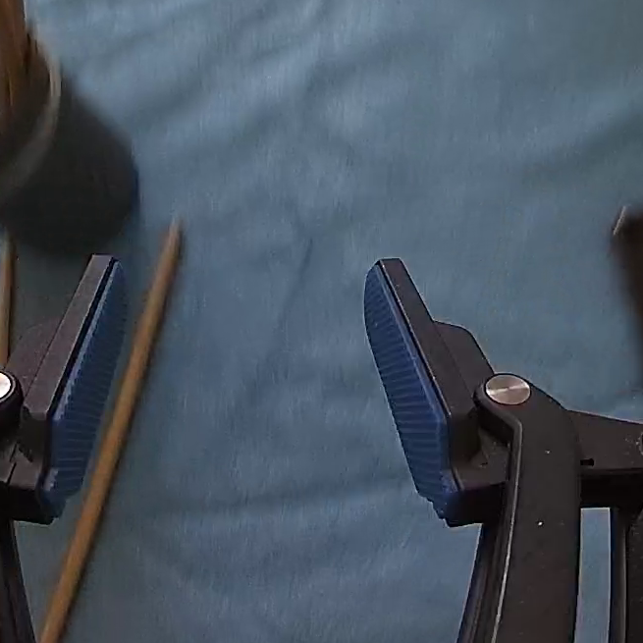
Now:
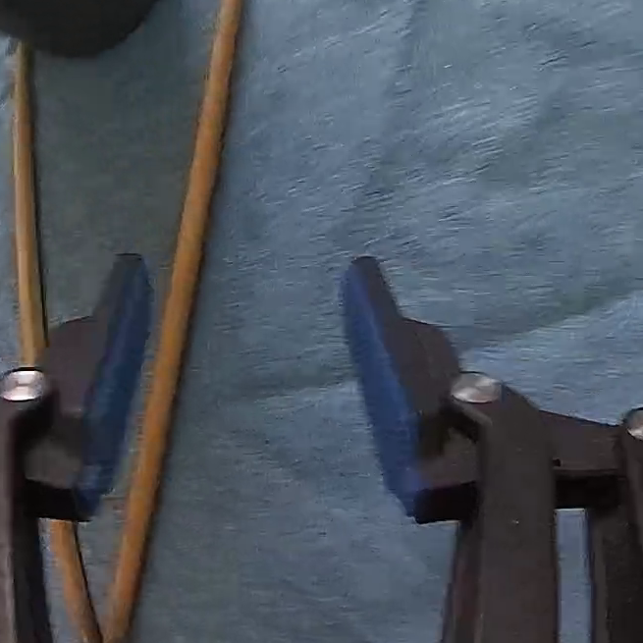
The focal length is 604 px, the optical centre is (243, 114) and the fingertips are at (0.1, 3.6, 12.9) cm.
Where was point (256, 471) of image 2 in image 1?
[160, 566]
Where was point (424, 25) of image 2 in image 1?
[303, 282]
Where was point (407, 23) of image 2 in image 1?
[292, 281]
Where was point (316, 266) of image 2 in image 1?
[215, 436]
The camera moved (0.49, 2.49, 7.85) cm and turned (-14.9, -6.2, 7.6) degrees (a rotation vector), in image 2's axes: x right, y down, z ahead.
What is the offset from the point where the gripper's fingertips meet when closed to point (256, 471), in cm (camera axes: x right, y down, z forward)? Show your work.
In image 1: (160, 566)
Lens distortion: too large to triangulate
Depth: about 14.7 cm
Right of the camera: about 0.4 cm
Down from the camera: about 9.9 cm
From the fingertips = (right, down, depth) - fingertips = (0.4, 9.9, 14.7) - (0.1, 3.6, 12.9) = (0.3, 6.3, 1.8) cm
Between the fingers? no
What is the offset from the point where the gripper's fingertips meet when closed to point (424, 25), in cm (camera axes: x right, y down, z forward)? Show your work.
In image 1: (303, 282)
Lens distortion: too large to triangulate
Depth: about 16.0 cm
Right of the camera: about 5.0 cm
Down from the camera: about -2.5 cm
From the fingertips = (right, down, depth) - fingertips = (5.0, -2.5, 16.0) - (0.1, 3.6, 12.9) = (4.9, -6.1, 3.1) cm
Between the fingers? no
